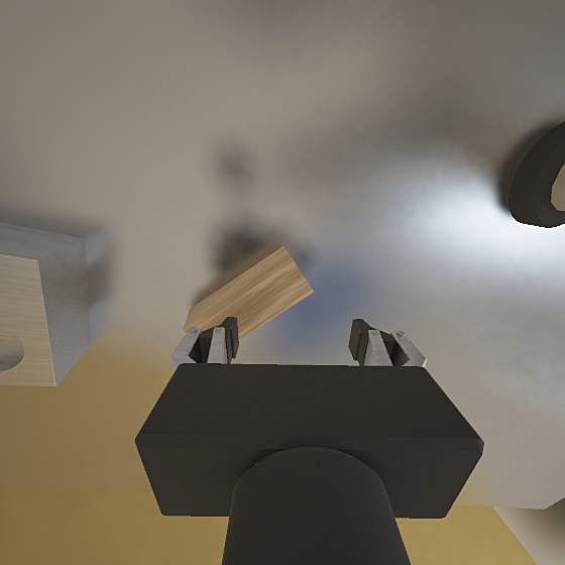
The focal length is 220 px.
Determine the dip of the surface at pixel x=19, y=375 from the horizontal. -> 0 deg
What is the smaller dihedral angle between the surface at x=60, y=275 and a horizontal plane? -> 90 deg
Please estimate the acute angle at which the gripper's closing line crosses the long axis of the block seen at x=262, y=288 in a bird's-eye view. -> 33 deg
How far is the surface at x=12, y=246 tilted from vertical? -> 0 deg
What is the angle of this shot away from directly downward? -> 29 deg
